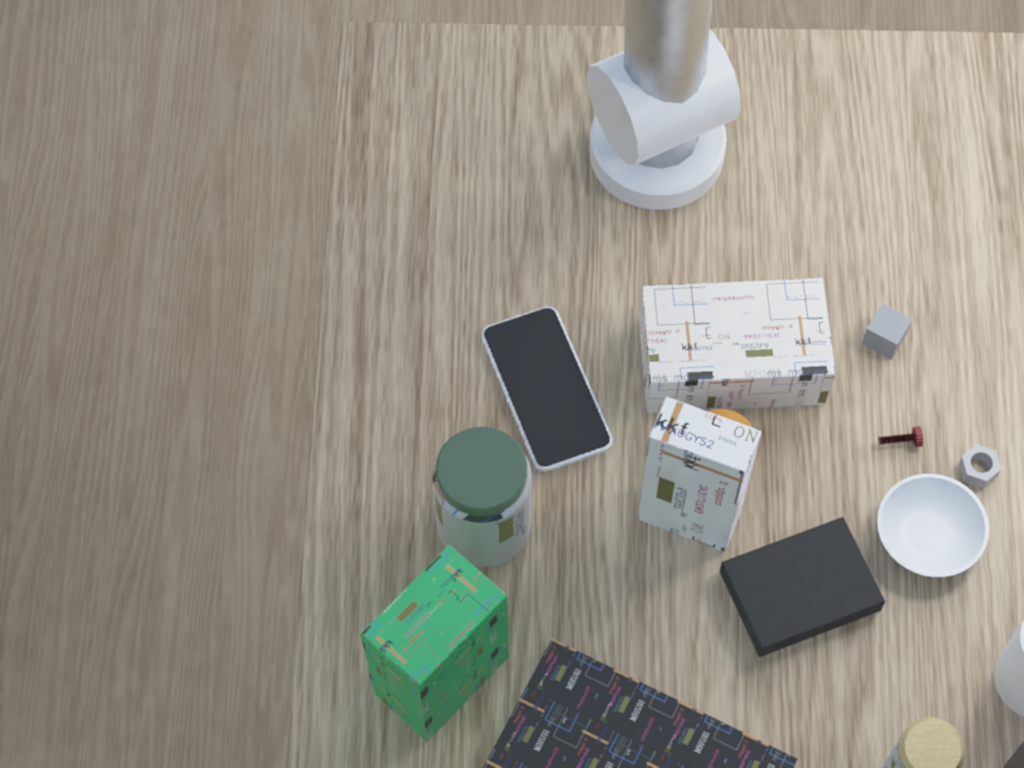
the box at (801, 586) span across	0.12 m.
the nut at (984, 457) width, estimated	0.04 m.
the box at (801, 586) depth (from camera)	1.80 m.
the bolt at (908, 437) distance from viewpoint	1.87 m.
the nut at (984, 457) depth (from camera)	1.87 m.
